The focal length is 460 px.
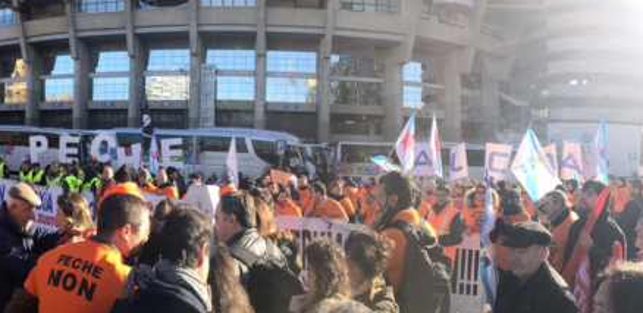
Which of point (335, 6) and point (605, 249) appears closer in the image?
point (605, 249)

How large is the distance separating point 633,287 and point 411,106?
35.5 m

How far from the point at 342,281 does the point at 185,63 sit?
109 feet

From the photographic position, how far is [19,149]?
25.3m

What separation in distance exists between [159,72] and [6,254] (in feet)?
105

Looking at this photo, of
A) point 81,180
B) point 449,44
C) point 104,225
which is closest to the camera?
point 104,225

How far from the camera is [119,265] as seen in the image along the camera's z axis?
2171 millimetres

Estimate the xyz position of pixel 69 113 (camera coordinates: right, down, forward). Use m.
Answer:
(-19.81, -3.33, 34.29)

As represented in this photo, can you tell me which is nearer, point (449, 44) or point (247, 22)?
point (247, 22)

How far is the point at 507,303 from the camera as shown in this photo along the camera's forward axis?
2851 millimetres

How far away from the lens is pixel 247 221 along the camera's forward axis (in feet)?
10.4

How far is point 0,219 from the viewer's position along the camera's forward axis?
3180 millimetres

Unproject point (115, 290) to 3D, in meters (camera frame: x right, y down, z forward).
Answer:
(-0.98, 0.63, 2.12)

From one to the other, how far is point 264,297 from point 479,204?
6.00 metres

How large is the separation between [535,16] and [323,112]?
840 inches

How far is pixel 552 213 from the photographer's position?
506 centimetres

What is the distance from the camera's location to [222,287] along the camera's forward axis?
1888 mm

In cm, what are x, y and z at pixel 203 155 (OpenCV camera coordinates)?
(-610, -9, 2299)

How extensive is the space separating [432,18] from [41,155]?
27717 mm

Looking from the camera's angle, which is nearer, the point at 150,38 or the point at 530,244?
the point at 530,244

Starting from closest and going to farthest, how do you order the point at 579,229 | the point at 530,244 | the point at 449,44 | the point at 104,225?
the point at 104,225 < the point at 530,244 < the point at 579,229 < the point at 449,44

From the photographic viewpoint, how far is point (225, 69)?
32.5 m

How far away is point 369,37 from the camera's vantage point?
32.0 m
